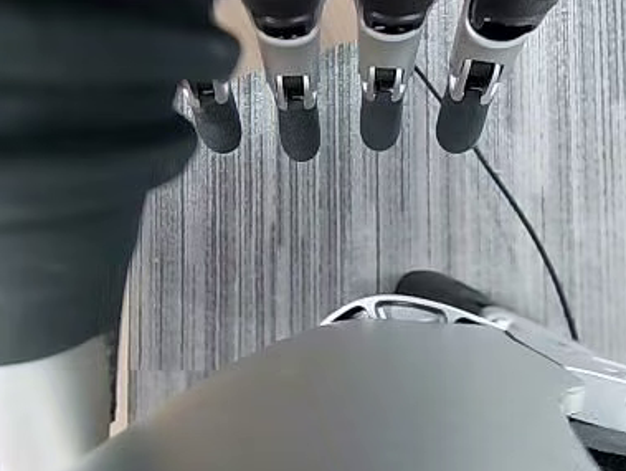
Question: What distance separates the spot at pixel (603,47) from the spot at pixel (238,278)?
A. 0.139 metres
B. 0.074 metres
C. 0.488 metres
D. 0.261 metres
Answer: C. 0.488 metres

Question: Distance between the spot at pixel (61,230) and the spot at pixel (549,151) please
A. 0.626 metres
B. 0.340 metres
C. 1.152 metres
D. 2.120 metres
Answer: A. 0.626 metres

Question: What's the depth to the spot at pixel (56,268)?
A. 0.063 metres
B. 0.034 metres
Answer: A. 0.063 metres

Question: Distance of the spot at pixel (564,214) from the lens?
A. 0.219 metres
B. 0.988 metres
C. 0.362 metres
D. 0.598 metres
Answer: D. 0.598 metres

